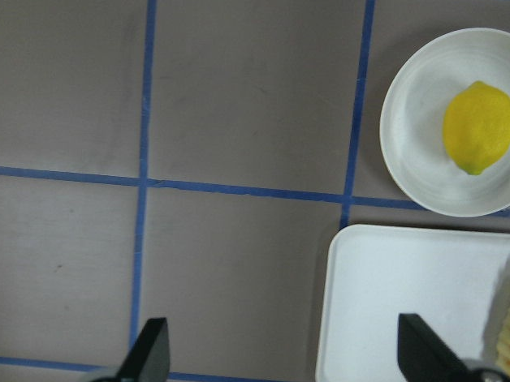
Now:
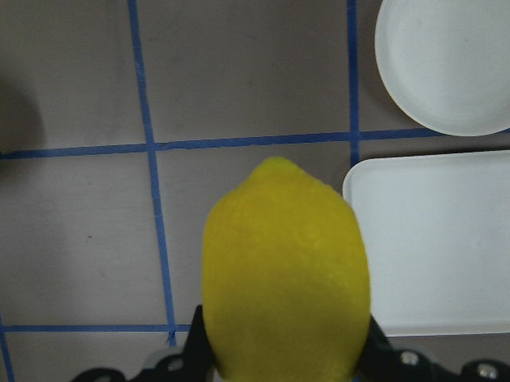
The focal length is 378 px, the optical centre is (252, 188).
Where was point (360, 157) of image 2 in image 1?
[349, 221]
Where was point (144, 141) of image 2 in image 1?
[138, 175]
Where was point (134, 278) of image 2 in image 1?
[101, 316]
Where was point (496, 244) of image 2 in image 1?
[466, 320]
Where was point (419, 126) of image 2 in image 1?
[408, 199]
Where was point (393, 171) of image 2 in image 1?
[379, 238]
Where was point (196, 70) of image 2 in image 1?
[202, 114]
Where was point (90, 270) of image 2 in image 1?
[54, 302]
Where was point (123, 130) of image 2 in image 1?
[117, 162]
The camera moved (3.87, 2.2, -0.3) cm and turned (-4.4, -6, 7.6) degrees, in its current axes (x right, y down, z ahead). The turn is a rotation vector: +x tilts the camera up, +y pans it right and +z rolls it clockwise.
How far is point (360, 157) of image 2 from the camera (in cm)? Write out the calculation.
Same point in image 1: (349, 221)
Lens distortion: small
Corrected for the turn = (349, 221) rotated by (4.4, 6, -7.6) degrees = (394, 176)
Shift in x = 394 − 360 = 34 px
Pixels from centre = 394 − 252 = 142 px
Depth = (focal length × move right − pixels from centre × move ahead) ÷ shift = (378 × 3.87 − 142 × (-0.3)) ÷ 34 = (1462.86 − (-42.6)) ÷ 34 = 1505.46 ÷ 34 = 44.3 cm
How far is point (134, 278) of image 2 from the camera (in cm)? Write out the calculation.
Same point in image 1: (101, 316)
Lens distortion: small
Corrected for the turn = (101, 316) rotated by (4.4, 6, -7.6) degrees = (163, 296)
Shift in x = 163 − 134 = 29 px
Pixels from centre = 163 − 252 = -89 px
Depth = (focal length × move right − pixels from centre × move ahead) ÷ shift = (378 × 3.87 − (-89) × (-0.3)) ÷ 29 = (1462.86 − 26.7) ÷ 29 = 1436.16 ÷ 29 = 49.5 cm
